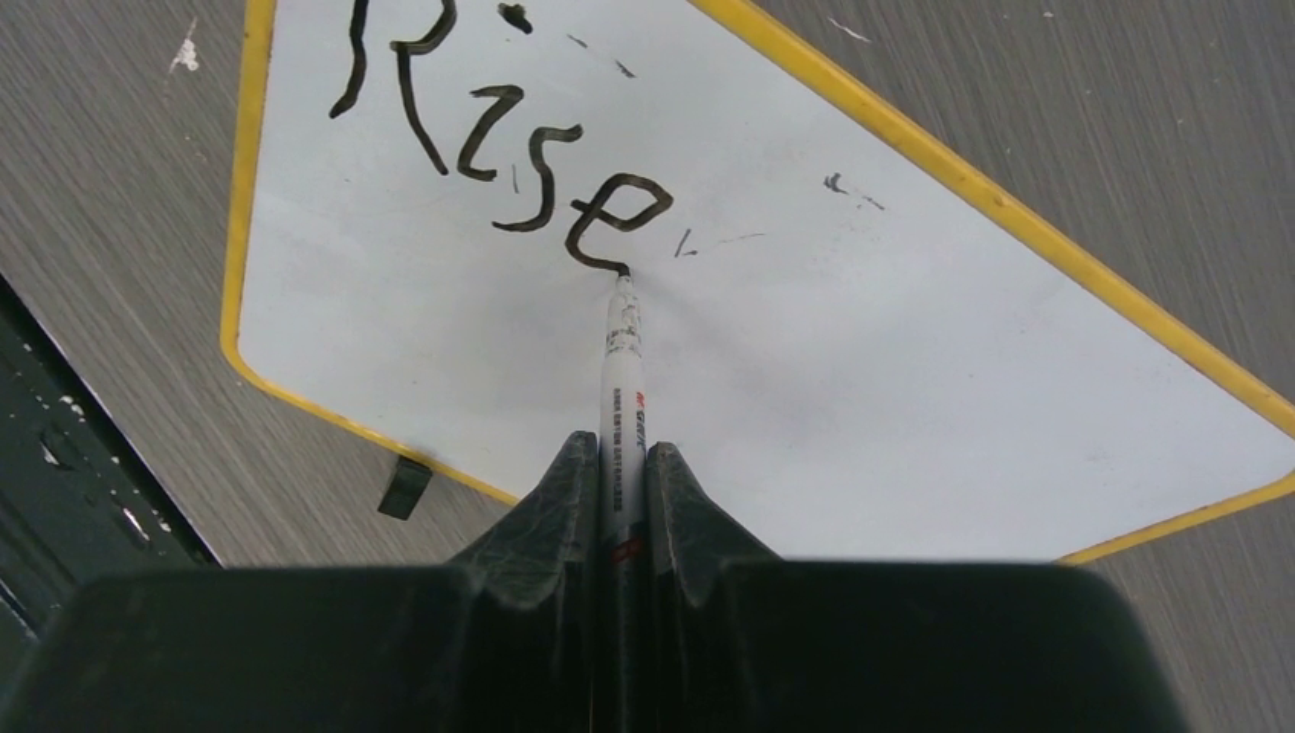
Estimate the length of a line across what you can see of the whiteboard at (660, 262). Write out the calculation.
Real size ≈ 25.3 cm
Endpoints: (256, 175), (1209, 380)
Apparent size = √((1209 - 256)² + (380 - 175)²) = 975 px
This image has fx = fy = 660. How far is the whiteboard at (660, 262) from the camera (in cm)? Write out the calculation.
Depth = focal length × real size / apparent size = 660 × 25.3 / 975 = 17.1 cm
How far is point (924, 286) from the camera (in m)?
0.16
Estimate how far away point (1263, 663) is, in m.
0.45
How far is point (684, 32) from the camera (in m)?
0.13
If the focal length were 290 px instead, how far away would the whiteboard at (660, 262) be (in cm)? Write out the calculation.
Depth = focal length × real size / apparent size = 290 × 25.3 / 975 = 7.5 cm
